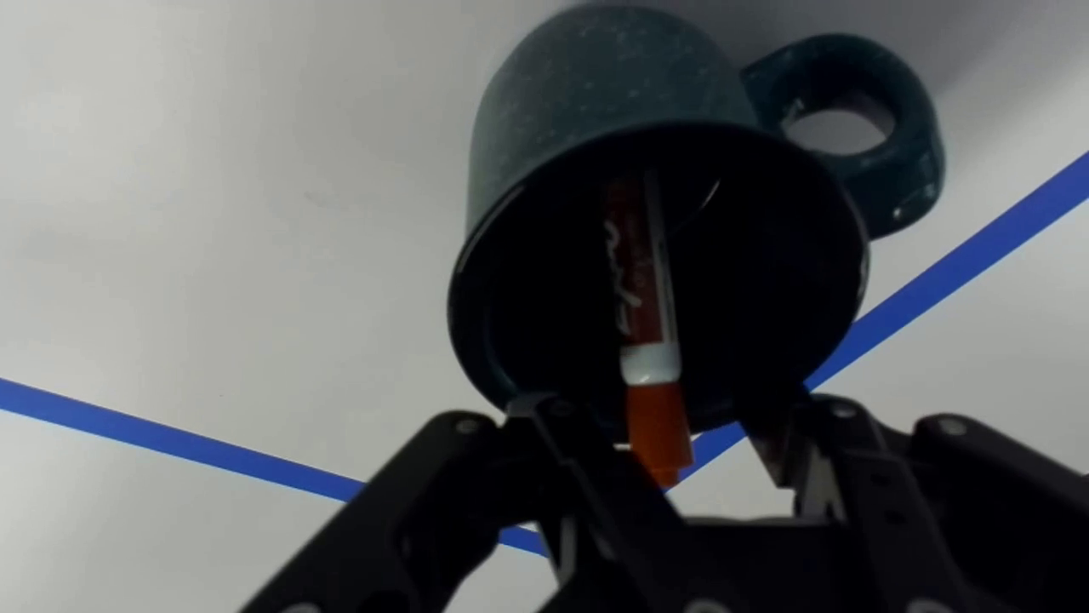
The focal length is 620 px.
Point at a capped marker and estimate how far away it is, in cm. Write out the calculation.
Pixel: (643, 281)
Edge pixels: (621, 333), (676, 327)
Span in pixels = sqrt((676 - 621)^2 + (333 - 327)^2) = 55 px
Physical span ≈ 1.5 cm
Distance from the camera = focal length * physical span / span in pixels = 620 * 1.5 / 55 = 16.9 cm
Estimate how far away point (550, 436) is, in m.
0.12
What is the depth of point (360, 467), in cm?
34.6
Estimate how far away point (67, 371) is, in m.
0.28
